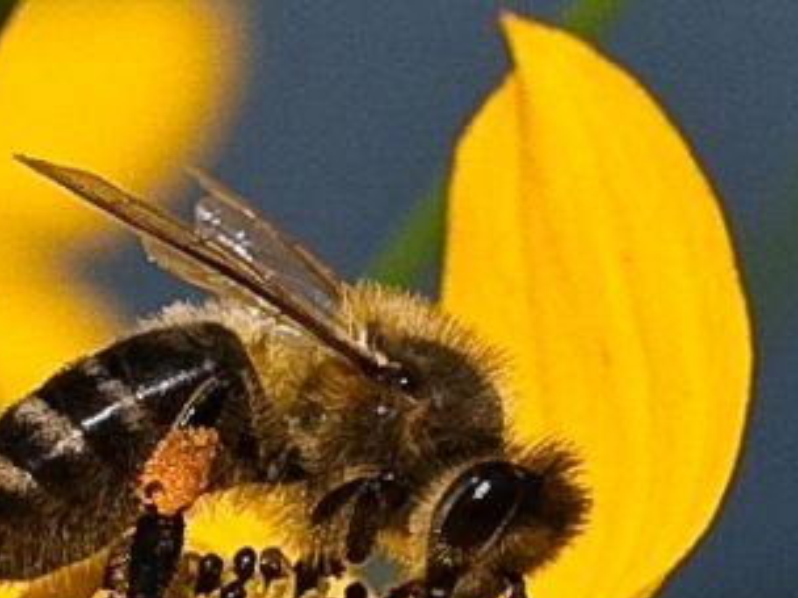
Looking through the camera, the bee located at column 279, row 426 is about 4 in away.
